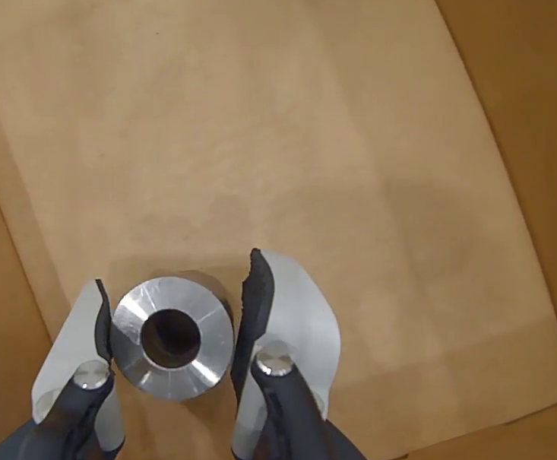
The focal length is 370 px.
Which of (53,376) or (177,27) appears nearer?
(53,376)

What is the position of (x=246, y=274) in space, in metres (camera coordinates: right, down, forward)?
(-0.014, 0.018, 0.153)

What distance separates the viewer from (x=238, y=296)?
15.2 centimetres

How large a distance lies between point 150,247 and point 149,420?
0.255 ft

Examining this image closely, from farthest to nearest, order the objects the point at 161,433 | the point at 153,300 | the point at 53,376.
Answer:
the point at 161,433
the point at 153,300
the point at 53,376

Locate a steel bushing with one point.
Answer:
(172, 340)

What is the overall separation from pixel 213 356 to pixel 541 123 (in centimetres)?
13.2

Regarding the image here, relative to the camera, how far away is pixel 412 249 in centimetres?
15.7

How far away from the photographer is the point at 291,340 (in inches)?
3.80

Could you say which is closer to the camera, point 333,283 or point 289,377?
point 289,377

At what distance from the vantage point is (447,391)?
154mm

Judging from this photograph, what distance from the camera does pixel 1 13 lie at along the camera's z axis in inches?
6.06

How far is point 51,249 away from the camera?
147 millimetres

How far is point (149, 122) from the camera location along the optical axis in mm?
155

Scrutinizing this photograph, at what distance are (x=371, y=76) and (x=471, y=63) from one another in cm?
3.6

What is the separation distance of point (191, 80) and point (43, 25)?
0.074m

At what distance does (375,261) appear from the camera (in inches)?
6.15

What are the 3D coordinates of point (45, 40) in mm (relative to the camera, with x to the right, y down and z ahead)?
(-103, -87, 155)
